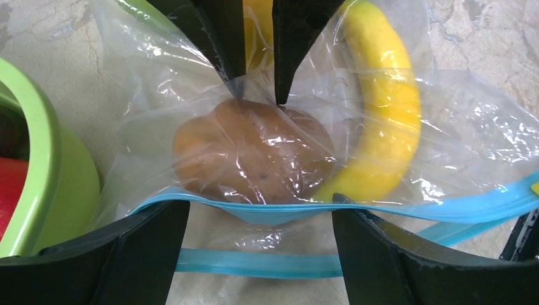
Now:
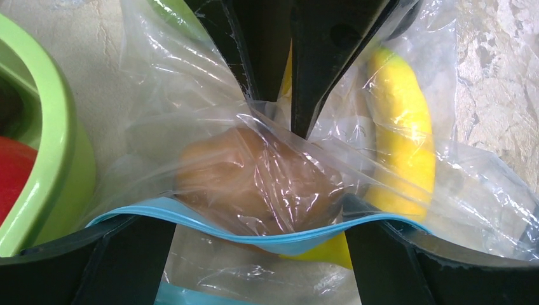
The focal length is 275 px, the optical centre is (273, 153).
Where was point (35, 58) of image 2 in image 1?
[17, 83]
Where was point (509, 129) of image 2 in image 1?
[508, 80]
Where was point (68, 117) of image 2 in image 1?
[50, 130]
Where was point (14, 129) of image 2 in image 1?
[26, 152]
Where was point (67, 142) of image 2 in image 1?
[51, 151]
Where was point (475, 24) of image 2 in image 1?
out of view
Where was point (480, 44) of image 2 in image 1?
out of view
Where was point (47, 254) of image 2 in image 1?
on the gripper
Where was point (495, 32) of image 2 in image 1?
out of view
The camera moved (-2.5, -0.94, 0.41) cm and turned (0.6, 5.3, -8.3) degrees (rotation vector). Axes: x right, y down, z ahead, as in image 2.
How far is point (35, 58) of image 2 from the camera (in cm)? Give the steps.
In image 1: (17, 83)
Lens distortion: small
Without the rotation = (17, 83) rotated by (-0.6, -5.3, 8.3) degrees = (-20, 38)
Shift in x = -20 - 35 = -55 px
Pixels from centre = -20 - 273 = -293 px
Depth = (focal length * move right - pixels from centre * move ahead) / shift = (275 * (-2.5) - (-293) * 0.41) / (-55) = (-687.5 - (-120.13)) / (-55) = -567.37 / (-55) = 10.3 cm
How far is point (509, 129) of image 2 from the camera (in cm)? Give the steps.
In image 1: (508, 80)
Lens distortion: small
Without the rotation = (508, 80) rotated by (-0.6, -5.3, 8.3) degrees = (474, 118)
Shift in x = 474 - 509 = -35 px
Pixels from centre = 474 - 273 = 201 px
Depth = (focal length * move right - pixels from centre * move ahead) / shift = (275 * (-2.5) - 201 * 0.41) / (-35) = (-687.5 - 82.41) / (-35) = -769.91 / (-35) = 22.0 cm
